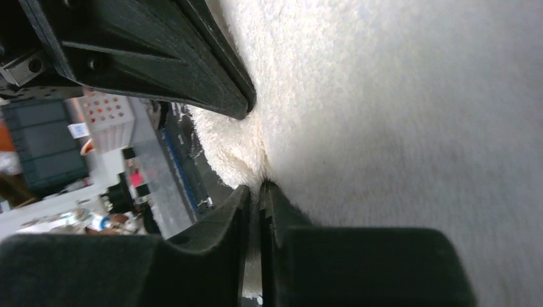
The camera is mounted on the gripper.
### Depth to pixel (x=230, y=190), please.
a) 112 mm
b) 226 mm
b

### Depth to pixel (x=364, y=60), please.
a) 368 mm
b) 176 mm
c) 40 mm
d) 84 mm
d

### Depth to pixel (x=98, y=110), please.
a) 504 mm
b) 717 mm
a

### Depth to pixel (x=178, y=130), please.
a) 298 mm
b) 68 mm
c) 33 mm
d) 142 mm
a

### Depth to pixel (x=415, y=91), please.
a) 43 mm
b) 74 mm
b

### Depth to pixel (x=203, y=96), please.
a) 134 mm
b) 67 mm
a

